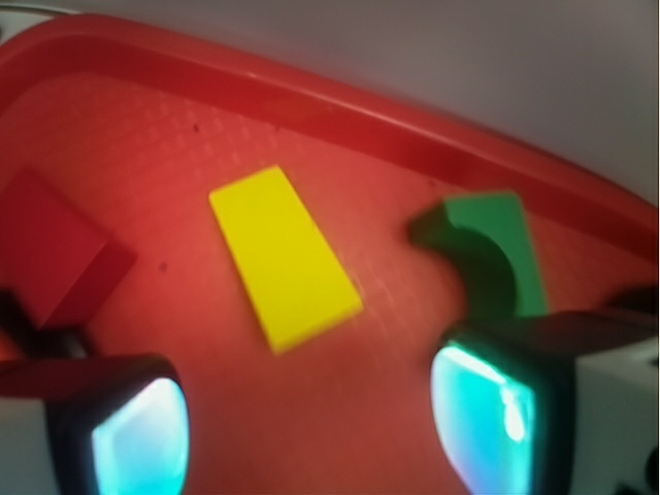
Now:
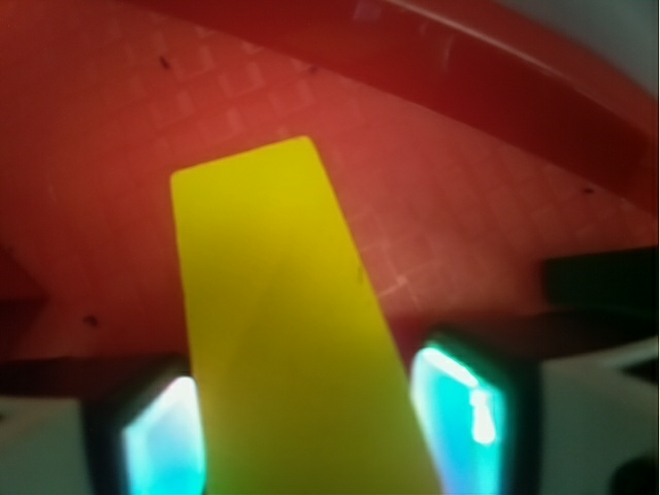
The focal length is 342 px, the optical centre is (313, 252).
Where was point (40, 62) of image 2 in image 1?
[120, 126]
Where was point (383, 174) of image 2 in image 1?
[317, 182]
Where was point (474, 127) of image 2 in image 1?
[366, 154]
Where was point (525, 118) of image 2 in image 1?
[390, 147]
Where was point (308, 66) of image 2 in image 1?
[274, 127]
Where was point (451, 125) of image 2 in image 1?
[353, 154]
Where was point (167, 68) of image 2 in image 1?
[197, 131]
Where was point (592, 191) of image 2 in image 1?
[436, 183]
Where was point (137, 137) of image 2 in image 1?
[184, 168]
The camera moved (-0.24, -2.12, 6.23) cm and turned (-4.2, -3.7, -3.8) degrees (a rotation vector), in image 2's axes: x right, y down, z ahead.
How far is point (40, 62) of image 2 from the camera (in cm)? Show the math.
Match in image 1: (120, 126)
Lens distortion: too large to triangulate
Depth ≈ 7.1 cm
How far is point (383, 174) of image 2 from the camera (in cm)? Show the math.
Match in image 1: (317, 182)
Lens distortion: small
With the camera's turn undone = (317, 182) rotated by (4.2, 3.7, 3.8) degrees = (345, 156)
Parallax in x = 345 - 383 = -38 px
Pixels from centre = 345 - 313 = 32 px
Depth = (focal length * move right - pixels from centre * move ahead) / parallax = (342 * (-0.24) - 32 * 6.23) / (-38) = (-82.08 - 199.36) / (-38) = -281.44 / (-38) = 7.4 cm
